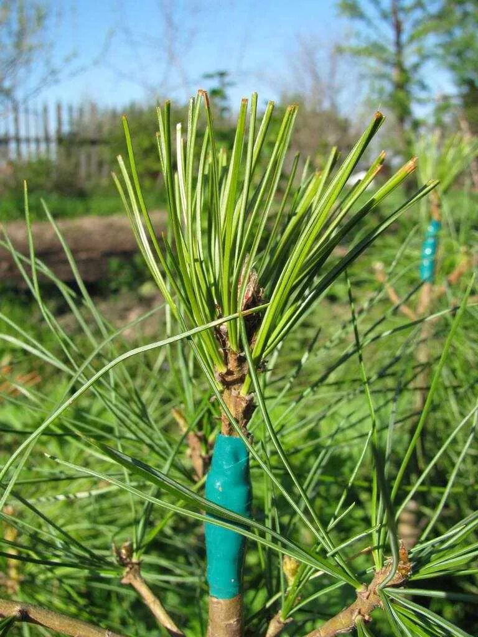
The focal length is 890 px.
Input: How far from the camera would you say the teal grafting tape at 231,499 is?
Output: 11.8 inches
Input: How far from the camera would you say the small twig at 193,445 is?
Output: 14.4 inches
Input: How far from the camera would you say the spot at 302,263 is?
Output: 11.1 inches
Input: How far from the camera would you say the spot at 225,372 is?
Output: 11.9 inches
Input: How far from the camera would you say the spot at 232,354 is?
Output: 11.8 inches
